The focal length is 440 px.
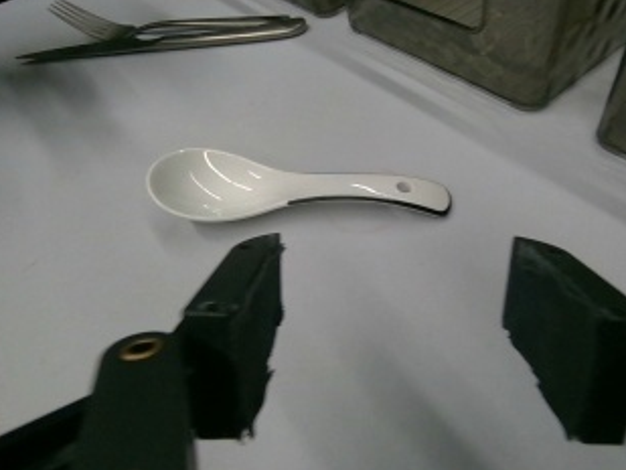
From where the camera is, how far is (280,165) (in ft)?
0.736

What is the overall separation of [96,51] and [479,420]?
360 millimetres

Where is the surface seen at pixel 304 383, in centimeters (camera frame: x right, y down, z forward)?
(-0.2, 5.1, 15.3)

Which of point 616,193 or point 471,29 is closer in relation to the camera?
point 616,193

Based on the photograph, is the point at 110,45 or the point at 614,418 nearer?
the point at 614,418

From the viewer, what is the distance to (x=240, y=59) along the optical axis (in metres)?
0.299

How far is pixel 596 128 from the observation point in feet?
0.615

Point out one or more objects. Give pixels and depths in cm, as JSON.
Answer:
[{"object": "white ceramic spoon", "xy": [266, 189], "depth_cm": 20.9}]

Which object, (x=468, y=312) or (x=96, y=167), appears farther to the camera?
(x=96, y=167)

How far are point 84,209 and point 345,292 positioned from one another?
0.154 meters

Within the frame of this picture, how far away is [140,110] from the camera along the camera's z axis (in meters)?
0.288

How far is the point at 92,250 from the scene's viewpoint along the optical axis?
22.1 cm

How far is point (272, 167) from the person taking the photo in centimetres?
22.5

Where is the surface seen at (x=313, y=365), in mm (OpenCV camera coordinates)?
(0, 46, 156)

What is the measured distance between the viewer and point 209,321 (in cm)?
6.9

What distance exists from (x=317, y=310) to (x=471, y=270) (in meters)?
0.060

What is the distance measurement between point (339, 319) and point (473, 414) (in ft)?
0.185

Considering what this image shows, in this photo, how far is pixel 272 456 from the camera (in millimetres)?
141
